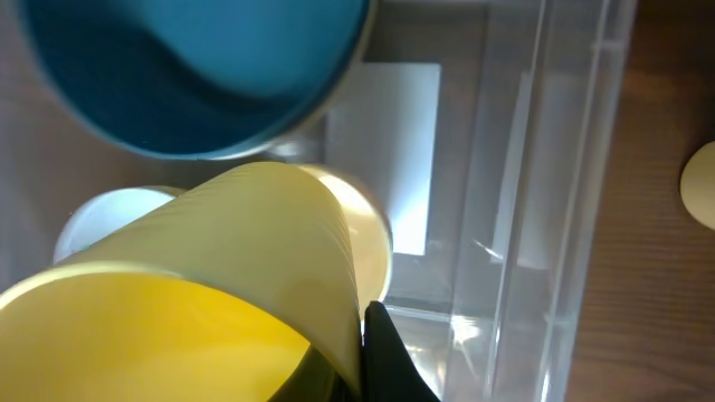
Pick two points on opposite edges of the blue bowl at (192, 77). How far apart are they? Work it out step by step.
Physical size ≈ 13.3 cm
Edges: (51, 79), (339, 79)
Apparent size = 339 - 51 = 288 px
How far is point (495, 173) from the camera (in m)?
0.232
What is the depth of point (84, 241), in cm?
21.2
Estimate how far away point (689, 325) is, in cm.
22.4
